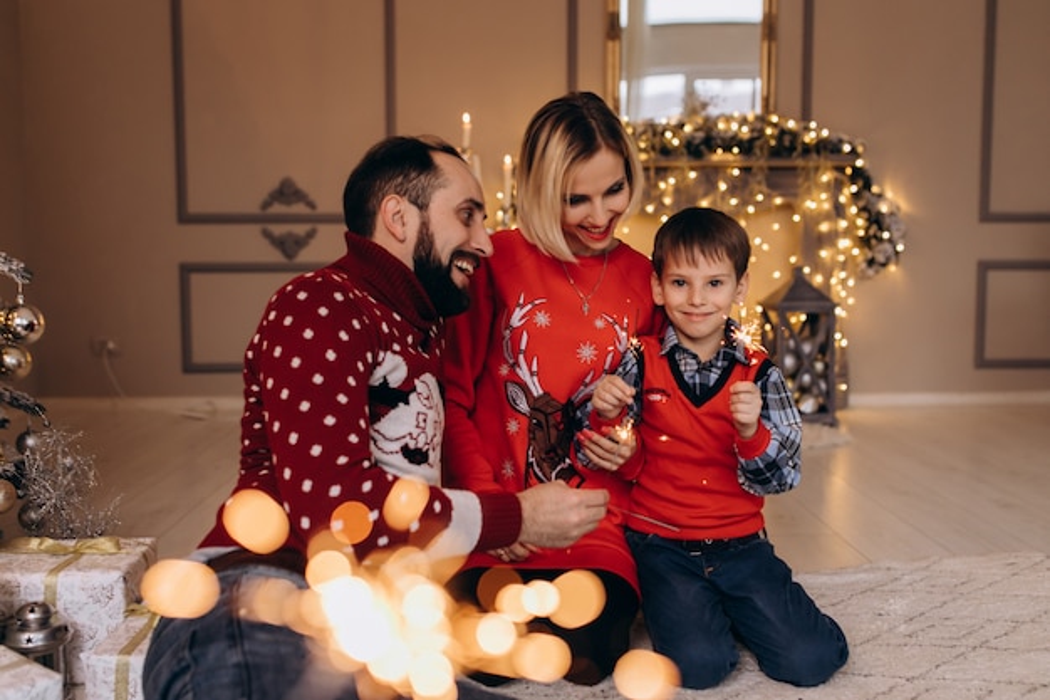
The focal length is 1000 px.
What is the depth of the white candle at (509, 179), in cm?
419.1
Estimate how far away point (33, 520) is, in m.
2.01
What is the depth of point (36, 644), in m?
1.46
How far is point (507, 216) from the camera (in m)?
4.42
